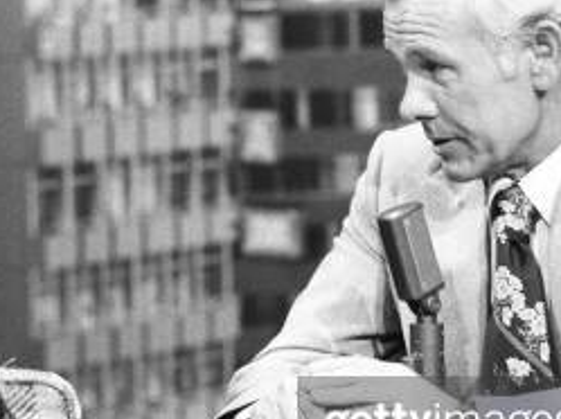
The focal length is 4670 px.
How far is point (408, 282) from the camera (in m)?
5.36
